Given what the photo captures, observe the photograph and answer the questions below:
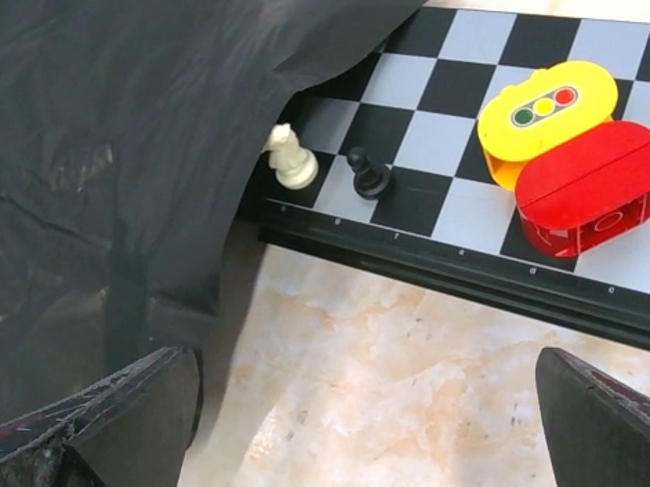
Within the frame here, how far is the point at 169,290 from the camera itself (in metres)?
0.317

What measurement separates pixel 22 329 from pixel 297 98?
254mm

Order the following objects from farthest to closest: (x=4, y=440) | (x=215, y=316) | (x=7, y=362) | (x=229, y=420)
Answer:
(x=7, y=362)
(x=229, y=420)
(x=215, y=316)
(x=4, y=440)

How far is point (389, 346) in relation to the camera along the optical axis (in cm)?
32.4

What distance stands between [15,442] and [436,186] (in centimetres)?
25.0

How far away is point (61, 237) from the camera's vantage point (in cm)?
45.3

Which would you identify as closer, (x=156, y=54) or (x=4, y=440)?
(x=4, y=440)

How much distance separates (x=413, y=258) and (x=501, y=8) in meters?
0.193

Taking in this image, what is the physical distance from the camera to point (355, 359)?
1.080ft

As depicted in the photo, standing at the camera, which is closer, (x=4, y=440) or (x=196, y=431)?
(x=4, y=440)

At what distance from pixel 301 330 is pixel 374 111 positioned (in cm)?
13.3

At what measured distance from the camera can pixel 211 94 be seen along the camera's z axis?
0.373 meters

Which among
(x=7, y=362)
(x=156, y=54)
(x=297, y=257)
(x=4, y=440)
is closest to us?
(x=4, y=440)

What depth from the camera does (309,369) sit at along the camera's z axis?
1.109 feet

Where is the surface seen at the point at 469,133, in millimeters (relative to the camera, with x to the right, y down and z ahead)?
(77, -58, 313)

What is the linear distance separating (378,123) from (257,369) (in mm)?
158

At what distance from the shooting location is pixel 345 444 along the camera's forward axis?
0.312 meters

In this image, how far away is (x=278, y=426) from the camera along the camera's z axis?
33.2 centimetres

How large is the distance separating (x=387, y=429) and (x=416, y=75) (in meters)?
0.198

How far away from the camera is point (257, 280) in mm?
376

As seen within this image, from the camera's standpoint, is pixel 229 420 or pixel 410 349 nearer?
pixel 410 349

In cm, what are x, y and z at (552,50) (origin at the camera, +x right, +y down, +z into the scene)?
(12.2, -10.3, 31.4)

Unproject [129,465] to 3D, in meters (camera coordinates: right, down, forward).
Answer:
(-0.035, 0.040, 0.109)
